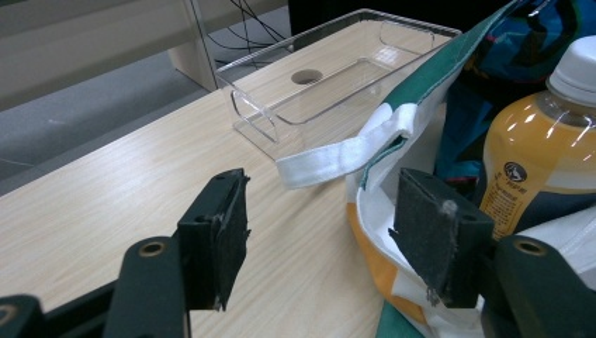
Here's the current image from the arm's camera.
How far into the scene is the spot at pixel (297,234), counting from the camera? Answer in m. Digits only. 0.276
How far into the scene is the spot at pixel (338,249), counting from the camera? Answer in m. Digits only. 0.261
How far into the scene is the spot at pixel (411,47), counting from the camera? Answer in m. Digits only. 0.420
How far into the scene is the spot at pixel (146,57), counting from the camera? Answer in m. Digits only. 1.414
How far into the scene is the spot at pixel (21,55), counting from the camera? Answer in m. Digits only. 1.116
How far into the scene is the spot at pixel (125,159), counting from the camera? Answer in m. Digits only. 0.374
